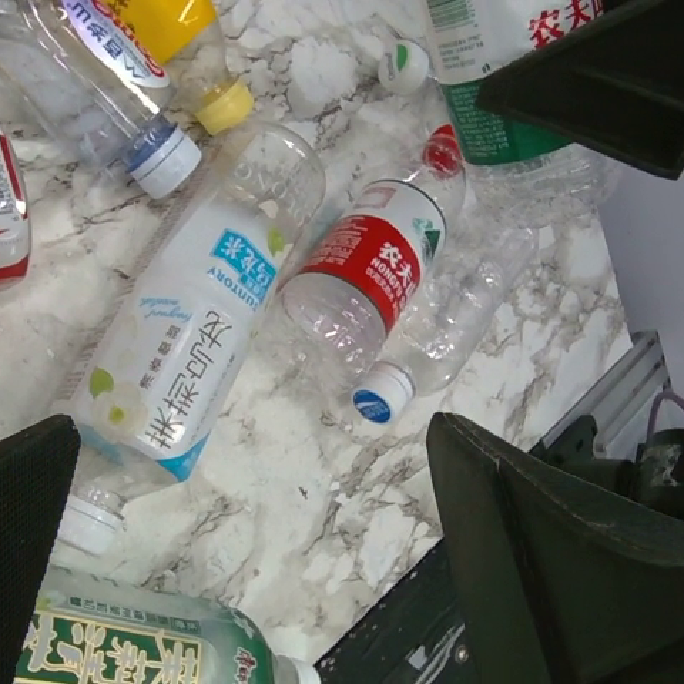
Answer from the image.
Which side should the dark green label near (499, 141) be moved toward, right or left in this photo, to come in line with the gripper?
left
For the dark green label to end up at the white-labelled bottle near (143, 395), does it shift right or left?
left
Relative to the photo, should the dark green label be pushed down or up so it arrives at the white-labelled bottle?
down
